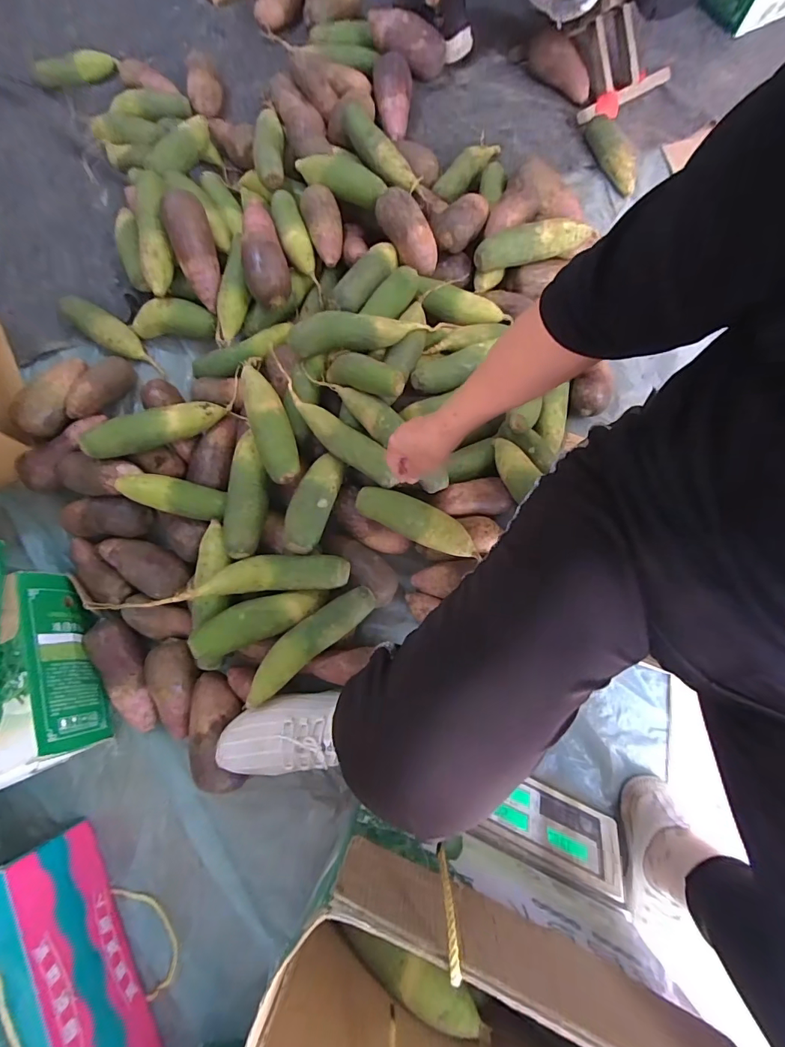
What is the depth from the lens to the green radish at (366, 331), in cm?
68.0
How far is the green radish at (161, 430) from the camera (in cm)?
68.9
